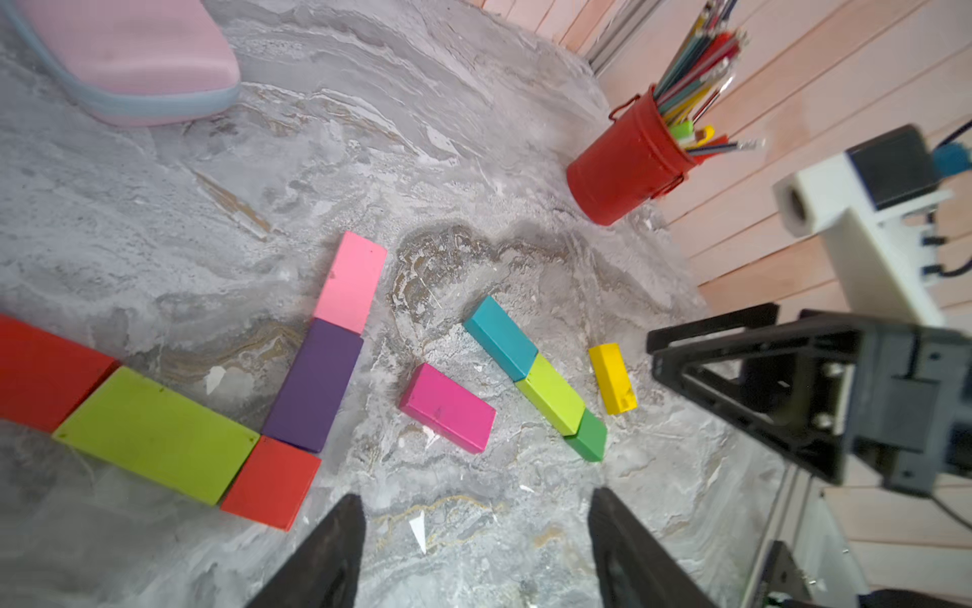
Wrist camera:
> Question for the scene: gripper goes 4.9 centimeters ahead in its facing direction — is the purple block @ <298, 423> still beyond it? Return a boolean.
True
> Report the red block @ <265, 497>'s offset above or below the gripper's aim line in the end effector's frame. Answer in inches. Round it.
Down by 2 inches
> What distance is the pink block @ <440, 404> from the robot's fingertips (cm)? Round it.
12 centimeters
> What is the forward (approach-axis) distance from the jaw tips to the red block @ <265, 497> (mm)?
36 millimeters
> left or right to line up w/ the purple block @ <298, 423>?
Left
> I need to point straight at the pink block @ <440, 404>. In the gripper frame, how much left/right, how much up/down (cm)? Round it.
Left by 2 centimeters, then down by 6 centimeters
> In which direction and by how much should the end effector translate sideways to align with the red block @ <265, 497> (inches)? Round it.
Left by 4 inches
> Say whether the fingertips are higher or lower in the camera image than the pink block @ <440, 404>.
Lower
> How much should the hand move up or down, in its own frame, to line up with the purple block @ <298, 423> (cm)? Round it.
Down by 3 centimeters
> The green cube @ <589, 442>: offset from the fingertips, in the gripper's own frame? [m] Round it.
Right by 0.09 meters, then down by 0.12 meters, then forward by 0.14 meters
